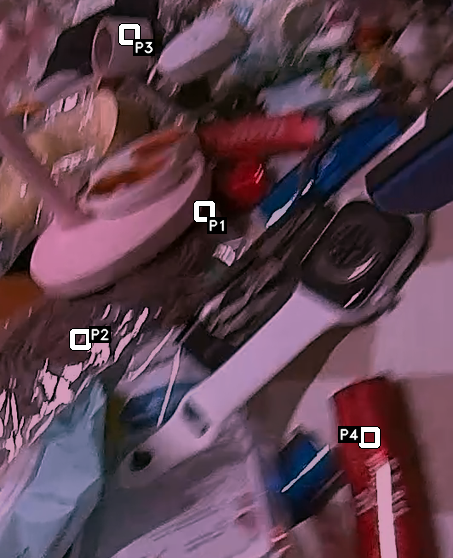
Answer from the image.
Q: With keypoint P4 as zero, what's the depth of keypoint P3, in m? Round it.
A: It's 0.20 meters deeper.
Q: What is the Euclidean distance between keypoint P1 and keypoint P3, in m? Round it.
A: They're about 0.18 meters apart.
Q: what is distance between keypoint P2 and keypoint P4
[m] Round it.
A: My estimate is 0.12 meters.
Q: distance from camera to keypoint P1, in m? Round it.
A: It's about 0.23 meters away.
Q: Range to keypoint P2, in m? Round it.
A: Depth: 0.21 meters.
